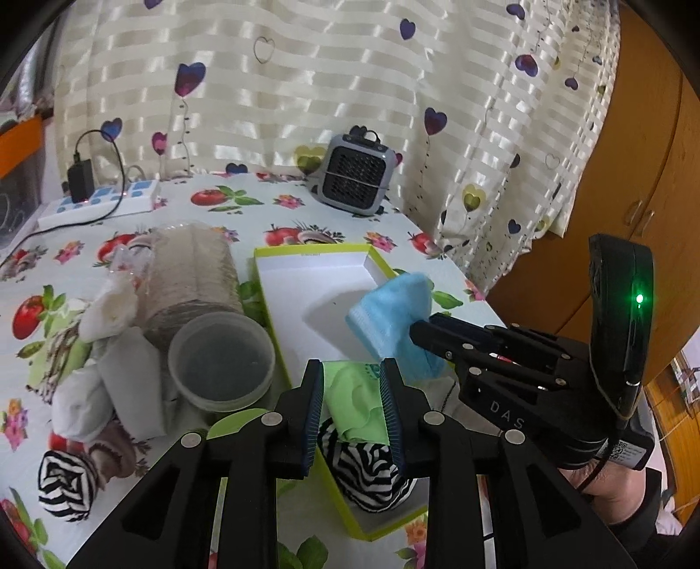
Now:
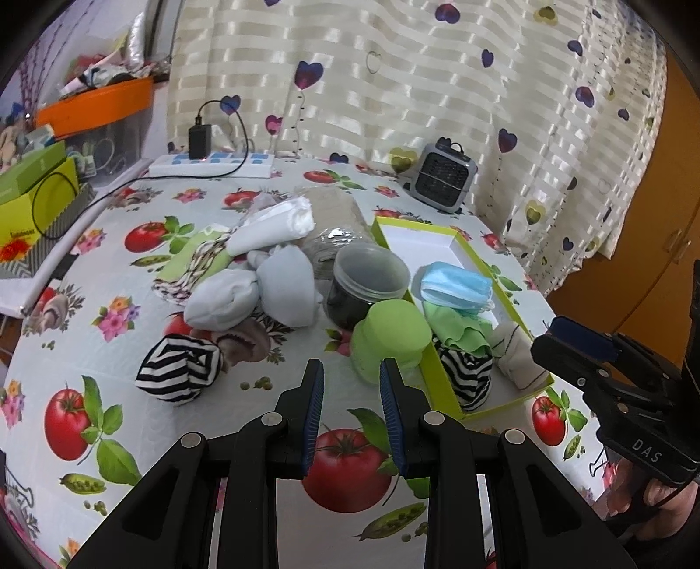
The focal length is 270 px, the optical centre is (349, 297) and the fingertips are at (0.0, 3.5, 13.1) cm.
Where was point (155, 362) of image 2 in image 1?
[43, 488]
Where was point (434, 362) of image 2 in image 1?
[324, 473]
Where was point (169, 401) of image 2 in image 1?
[68, 521]
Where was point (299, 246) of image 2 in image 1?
[143, 327]
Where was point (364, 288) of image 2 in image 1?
[197, 396]
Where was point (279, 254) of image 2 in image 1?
[111, 351]
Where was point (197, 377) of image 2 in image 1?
[75, 503]
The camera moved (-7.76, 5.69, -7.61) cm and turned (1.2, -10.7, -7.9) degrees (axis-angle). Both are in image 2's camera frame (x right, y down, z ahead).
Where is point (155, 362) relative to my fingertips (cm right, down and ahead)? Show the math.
Match in image 1: (43, 488)
Lens distortion: too large to triangulate
Depth: about 16.0 cm
Right of the camera: about -14.6 cm
Down from the camera: about 4.9 cm
From the fingertips = (right, down, depth) - fingertips = (-14.6, 4.9, 16.0) - (0.0, 3.5, 13.1) = (-14.6, 1.4, 2.9) cm
If I closed now, would that point be between the fingertips? no
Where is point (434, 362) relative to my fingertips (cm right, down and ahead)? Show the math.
Match in image 1: (324, 473)
Lens distortion: too large to triangulate
Depth: about 22.1 cm
Right of the camera: about 7.3 cm
Down from the camera: about 5.6 cm
From the fingertips = (right, down, depth) - fingertips = (7.3, 5.6, 22.1) - (0.0, 3.5, 13.1) = (7.3, 2.1, 9.0) cm
If I closed now, would that point be between the fingertips? no
